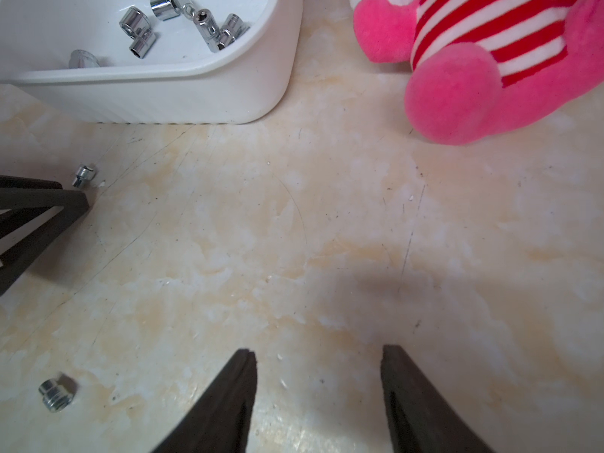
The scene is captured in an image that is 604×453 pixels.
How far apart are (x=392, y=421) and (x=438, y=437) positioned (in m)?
0.034

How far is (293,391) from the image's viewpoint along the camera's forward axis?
0.494 ft

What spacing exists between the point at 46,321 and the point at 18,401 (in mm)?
49

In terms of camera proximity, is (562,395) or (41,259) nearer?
(562,395)

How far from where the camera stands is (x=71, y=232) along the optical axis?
0.221 meters

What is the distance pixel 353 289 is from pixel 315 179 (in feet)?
0.254

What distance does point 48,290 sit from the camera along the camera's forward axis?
20.9 centimetres

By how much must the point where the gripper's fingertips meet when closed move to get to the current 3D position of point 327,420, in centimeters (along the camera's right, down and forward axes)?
(0.9, 5.2, 4.7)

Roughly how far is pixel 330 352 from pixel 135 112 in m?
0.225

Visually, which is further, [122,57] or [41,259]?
[122,57]

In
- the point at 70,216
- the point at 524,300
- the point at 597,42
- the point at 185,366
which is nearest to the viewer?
the point at 597,42

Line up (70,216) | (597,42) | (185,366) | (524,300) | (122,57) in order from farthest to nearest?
1. (122,57)
2. (70,216)
3. (185,366)
4. (524,300)
5. (597,42)

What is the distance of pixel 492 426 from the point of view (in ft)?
0.412

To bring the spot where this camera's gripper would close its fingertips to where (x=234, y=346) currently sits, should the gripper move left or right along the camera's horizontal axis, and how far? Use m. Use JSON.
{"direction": "left", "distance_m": 0.048}

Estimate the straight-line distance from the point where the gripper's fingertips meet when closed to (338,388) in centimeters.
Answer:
6.4

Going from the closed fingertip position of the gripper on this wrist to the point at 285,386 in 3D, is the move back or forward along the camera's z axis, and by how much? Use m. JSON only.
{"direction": "forward", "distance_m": 0.057}

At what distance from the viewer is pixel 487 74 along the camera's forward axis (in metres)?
0.106

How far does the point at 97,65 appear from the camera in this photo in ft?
0.840

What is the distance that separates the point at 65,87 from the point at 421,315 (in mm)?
281

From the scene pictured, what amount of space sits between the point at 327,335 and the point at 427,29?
0.570ft

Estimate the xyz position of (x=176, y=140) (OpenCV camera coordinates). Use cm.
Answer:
(-10.8, -7.0, 22.5)

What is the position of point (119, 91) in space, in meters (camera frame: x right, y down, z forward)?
(-0.128, -0.088, 0.184)

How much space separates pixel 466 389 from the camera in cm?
13.2

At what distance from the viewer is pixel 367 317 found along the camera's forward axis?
6.01 inches

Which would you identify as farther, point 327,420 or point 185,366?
point 185,366

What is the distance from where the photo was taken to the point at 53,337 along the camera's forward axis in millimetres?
196

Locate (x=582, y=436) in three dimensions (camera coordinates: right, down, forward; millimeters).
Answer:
(136, 95, 117)
